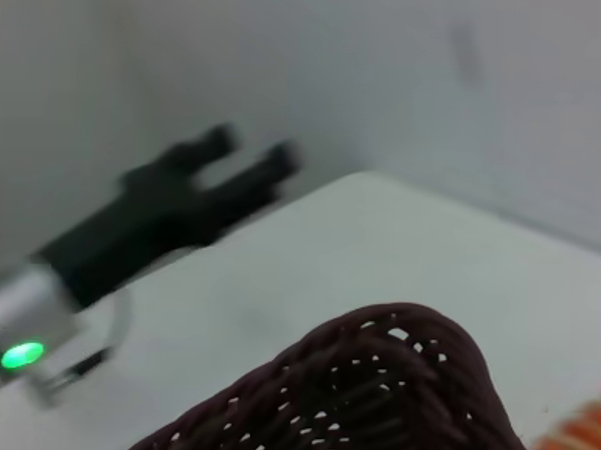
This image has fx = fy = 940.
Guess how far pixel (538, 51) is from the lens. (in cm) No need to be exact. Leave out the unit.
61
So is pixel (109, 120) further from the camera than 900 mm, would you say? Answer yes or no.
Yes.
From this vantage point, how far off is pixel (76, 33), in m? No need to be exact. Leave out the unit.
1.24
